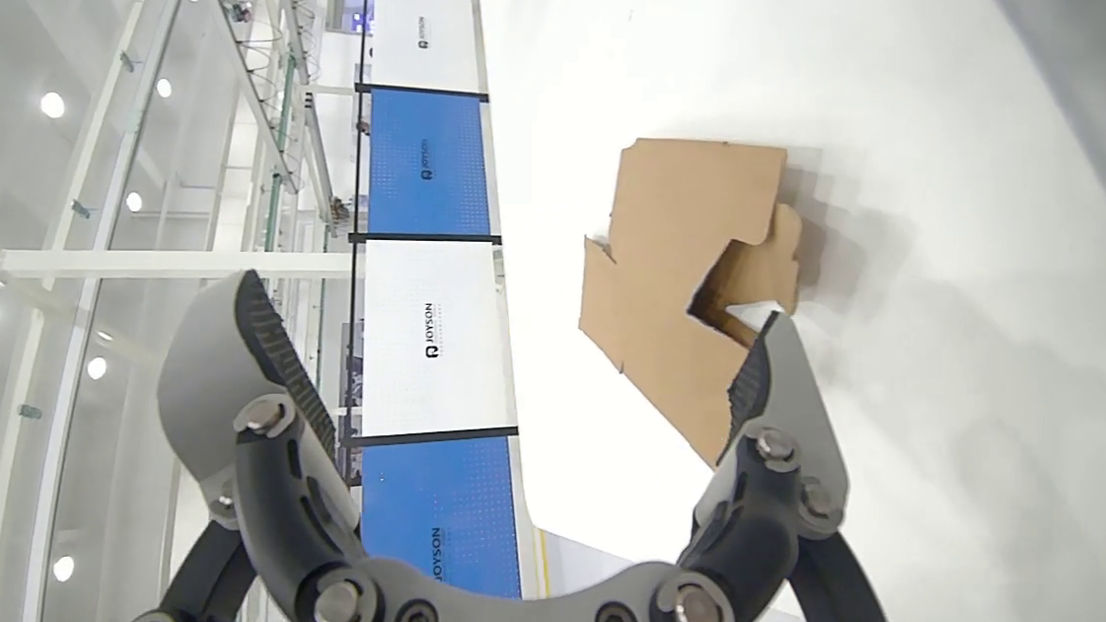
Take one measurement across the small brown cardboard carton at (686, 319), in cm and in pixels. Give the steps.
Physical size: about 15.2 cm
Edge pixels: (678, 431), (700, 141)
Apparent size = sqrt((700 - 678)^2 + (431 - 141)^2) = 291 px
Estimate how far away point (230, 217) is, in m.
5.484
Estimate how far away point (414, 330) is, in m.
3.160
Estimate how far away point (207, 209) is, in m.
5.374
